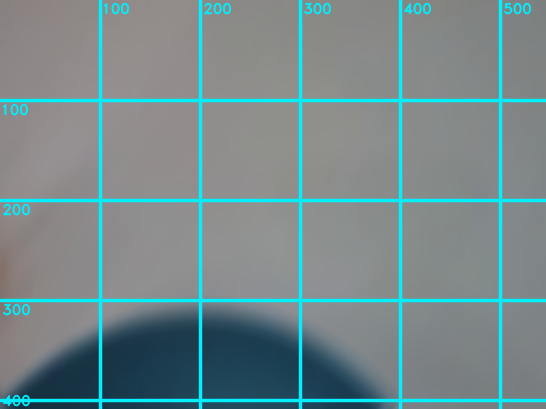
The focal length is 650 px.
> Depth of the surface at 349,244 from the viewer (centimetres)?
Somewhere near 30.9 cm.
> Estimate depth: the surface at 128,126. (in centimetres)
About 38.8 cm from the camera.
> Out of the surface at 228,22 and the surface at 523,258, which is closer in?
I'd say the surface at 523,258.
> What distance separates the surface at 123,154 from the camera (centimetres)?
The surface at 123,154 sits about 37.6 cm away.
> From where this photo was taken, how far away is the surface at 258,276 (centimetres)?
About 30.9 cm from the camera.
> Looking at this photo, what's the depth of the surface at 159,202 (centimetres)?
Roughly 34.8 cm.
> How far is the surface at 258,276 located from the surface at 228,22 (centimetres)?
Approximately 19.1 cm.
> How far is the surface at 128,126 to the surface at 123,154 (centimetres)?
About 2.1 cm.
